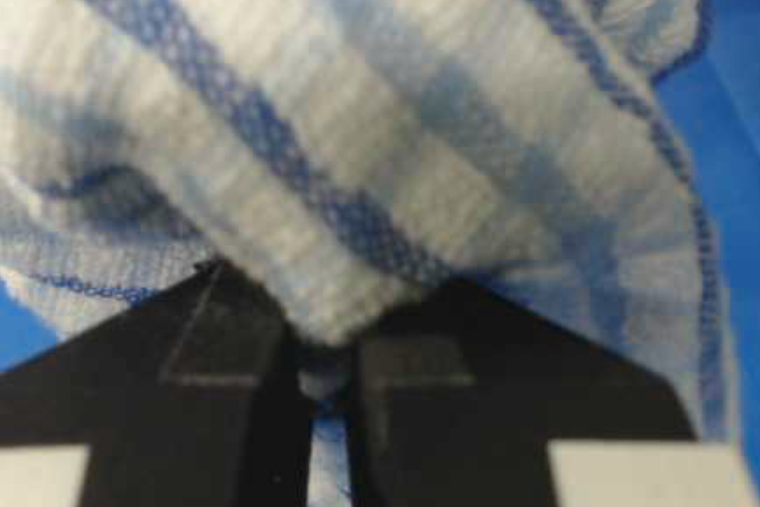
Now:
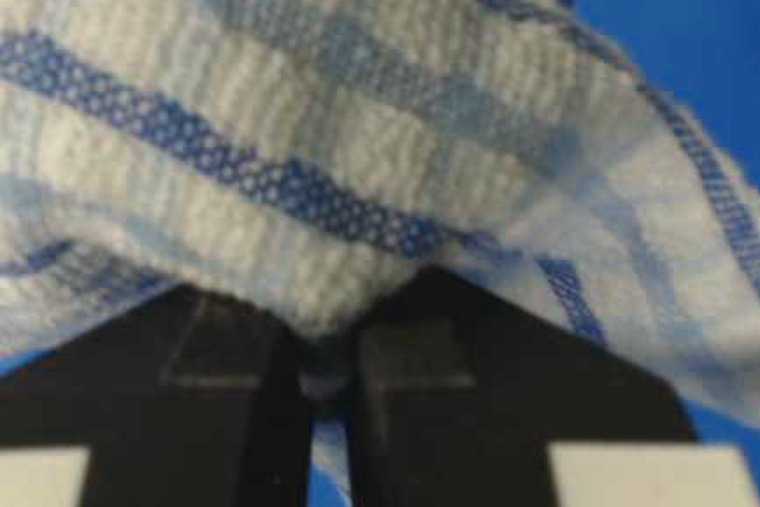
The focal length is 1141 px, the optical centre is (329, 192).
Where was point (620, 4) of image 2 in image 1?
[746, 426]
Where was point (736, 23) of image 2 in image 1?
out of view
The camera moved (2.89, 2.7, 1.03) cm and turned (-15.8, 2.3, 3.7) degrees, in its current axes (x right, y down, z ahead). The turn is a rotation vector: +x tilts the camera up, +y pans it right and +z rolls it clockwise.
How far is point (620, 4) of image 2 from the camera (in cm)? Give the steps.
Match in image 1: (746, 426)
Lens distortion: small
Without the rotation = (746, 426) rotated by (15.8, -2.3, -3.7) degrees = (693, 82)
Parallax in y = 82 - 4 = 78 px
Pixels from centre = 82 - 192 = -110 px
Depth = (focal length * move down - pixels from centre * move ahead) / parallax = (1141 * 2.7 - (-110) * 1.03) / 78 = (3080.7 - (-113.3)) / 78 = 3194 / 78 = 40.9 cm
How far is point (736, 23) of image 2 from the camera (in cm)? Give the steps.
Match in image 1: out of view, so can't triangulate
Depth by eye: about 39.3 cm
